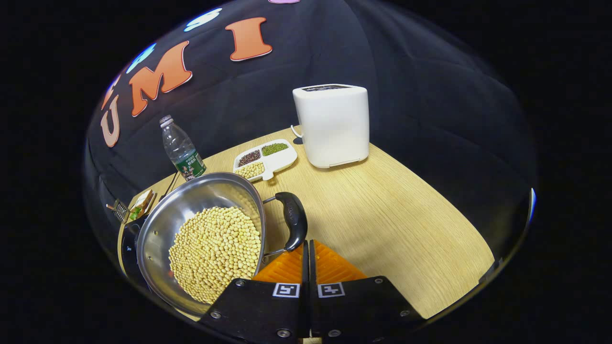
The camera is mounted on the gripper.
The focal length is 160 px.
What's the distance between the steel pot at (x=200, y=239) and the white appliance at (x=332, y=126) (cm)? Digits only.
29.3
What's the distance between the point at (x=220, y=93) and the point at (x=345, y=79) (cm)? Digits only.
50.1
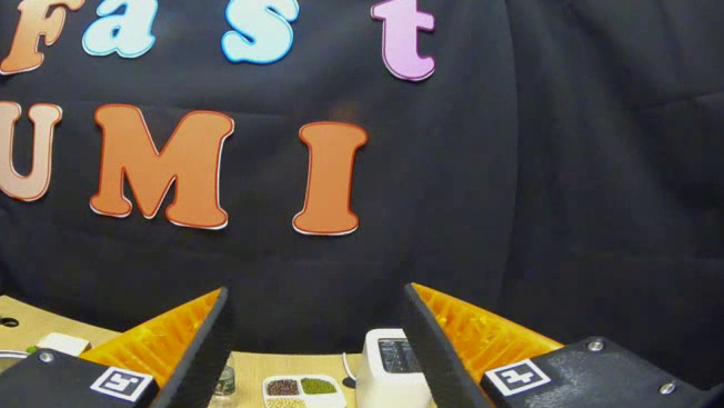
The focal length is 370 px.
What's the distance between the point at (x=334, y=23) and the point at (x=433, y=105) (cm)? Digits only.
34.9
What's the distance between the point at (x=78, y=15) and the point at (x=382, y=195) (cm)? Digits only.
100.3
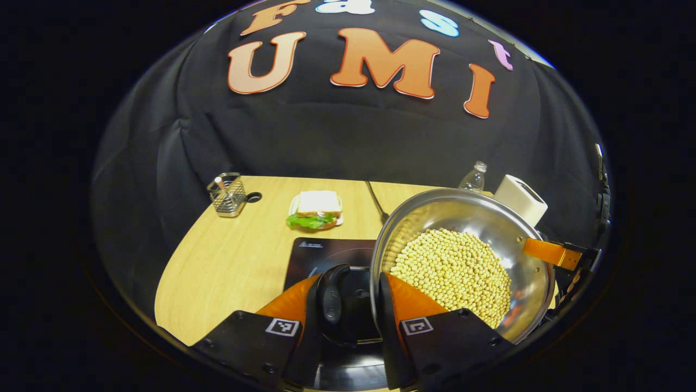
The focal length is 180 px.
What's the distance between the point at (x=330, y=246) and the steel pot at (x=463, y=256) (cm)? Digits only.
21.8
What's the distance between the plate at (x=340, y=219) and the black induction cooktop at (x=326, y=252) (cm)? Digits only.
14.3
